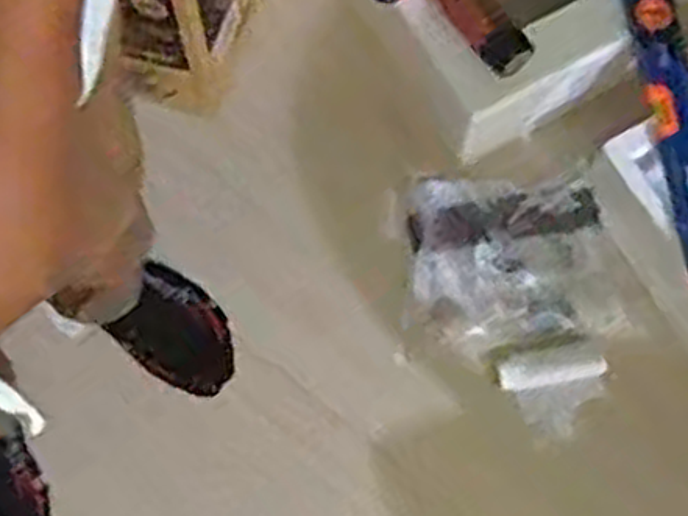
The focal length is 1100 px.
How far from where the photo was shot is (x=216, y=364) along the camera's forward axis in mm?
1247

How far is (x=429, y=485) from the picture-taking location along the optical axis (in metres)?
1.20

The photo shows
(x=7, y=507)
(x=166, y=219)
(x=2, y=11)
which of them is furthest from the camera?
(x=166, y=219)

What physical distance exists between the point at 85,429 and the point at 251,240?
0.28 metres

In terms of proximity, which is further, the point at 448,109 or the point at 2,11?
the point at 448,109

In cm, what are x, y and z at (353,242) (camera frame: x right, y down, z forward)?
(1.1, -1.8, 128.1)

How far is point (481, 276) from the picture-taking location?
1.25 m

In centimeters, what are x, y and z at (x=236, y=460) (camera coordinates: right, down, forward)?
(-11.9, 22.4, 121.5)

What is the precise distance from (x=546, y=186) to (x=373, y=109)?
0.720ft

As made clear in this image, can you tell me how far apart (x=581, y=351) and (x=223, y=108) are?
1.645 ft

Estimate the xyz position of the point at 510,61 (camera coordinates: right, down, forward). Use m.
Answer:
(0.179, -0.210, 1.184)

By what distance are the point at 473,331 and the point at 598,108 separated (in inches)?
11.24

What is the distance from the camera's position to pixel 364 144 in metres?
1.29

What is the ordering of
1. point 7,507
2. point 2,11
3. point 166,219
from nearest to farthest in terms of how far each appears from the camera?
point 2,11
point 7,507
point 166,219

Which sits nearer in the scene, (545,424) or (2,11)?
(2,11)

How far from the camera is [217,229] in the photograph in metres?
1.29

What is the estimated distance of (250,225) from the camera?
1291mm

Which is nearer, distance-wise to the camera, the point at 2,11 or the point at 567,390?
the point at 2,11

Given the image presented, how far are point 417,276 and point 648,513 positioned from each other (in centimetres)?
36.5

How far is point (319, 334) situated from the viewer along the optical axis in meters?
1.26

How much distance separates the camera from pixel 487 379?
121.7 cm

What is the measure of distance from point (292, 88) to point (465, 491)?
1.666ft

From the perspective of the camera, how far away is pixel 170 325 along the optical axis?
49.24 inches
